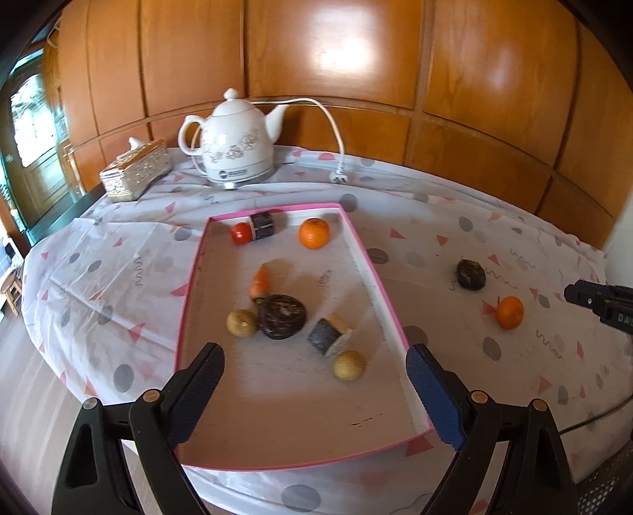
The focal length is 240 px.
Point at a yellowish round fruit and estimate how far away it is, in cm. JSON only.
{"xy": [350, 365], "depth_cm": 18.1}
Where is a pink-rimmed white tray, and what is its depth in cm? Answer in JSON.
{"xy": [277, 410], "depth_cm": 17.4}
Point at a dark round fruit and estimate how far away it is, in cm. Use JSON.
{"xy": [471, 274], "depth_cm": 26.9}
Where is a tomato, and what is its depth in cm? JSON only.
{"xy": [240, 231], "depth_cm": 29.8}
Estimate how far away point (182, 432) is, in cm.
6.1
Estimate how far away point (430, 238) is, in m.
0.35
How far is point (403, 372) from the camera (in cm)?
18.8
